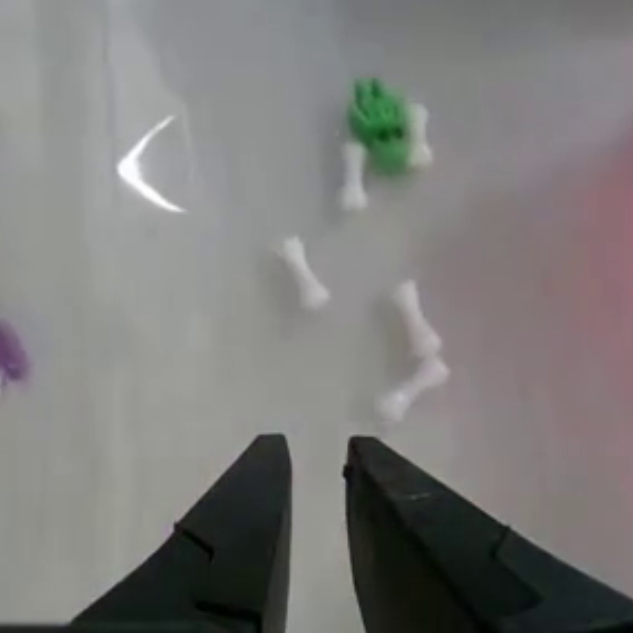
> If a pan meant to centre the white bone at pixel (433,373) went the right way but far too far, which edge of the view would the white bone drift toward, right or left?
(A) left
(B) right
(A) left
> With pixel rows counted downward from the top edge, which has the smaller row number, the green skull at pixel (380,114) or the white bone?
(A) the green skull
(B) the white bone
(A) the green skull
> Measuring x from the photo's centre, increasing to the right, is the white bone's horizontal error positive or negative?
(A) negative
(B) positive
(B) positive
